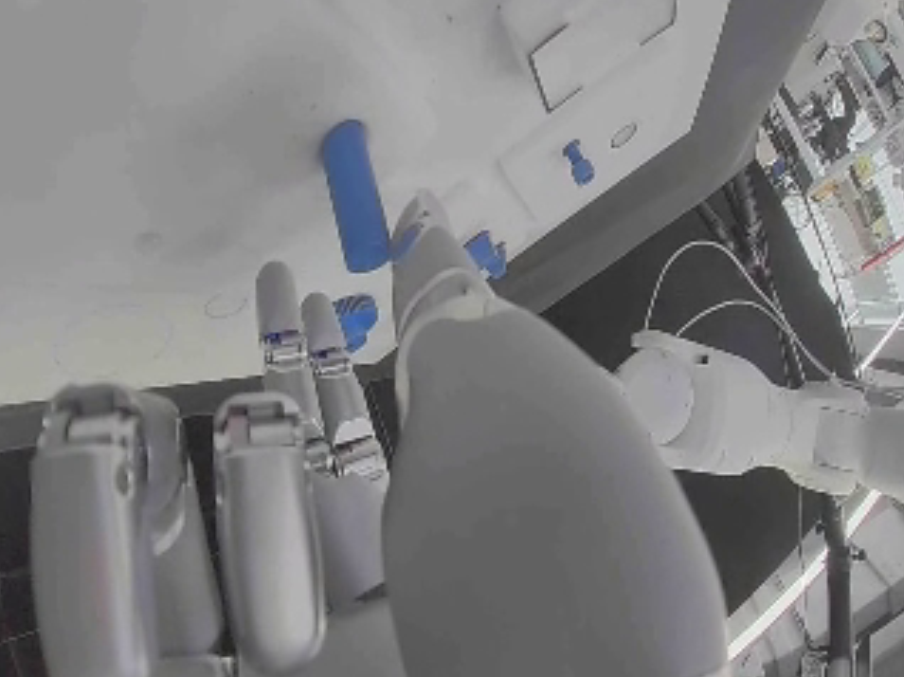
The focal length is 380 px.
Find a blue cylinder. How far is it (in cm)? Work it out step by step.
Position in the image: (356, 203)
Edges: (339, 125), (372, 270)
Size in pixels = sqrt((372 - 339)**2 + (270 - 125)**2) = 149 px
True size ~ 4.4 cm
Distance from the camera = focal length * true size / size in pixels = 380 * 4.4 / 149 = 11.2 cm
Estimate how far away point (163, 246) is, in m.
0.13
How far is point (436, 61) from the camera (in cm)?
12.4
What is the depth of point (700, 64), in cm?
19.4
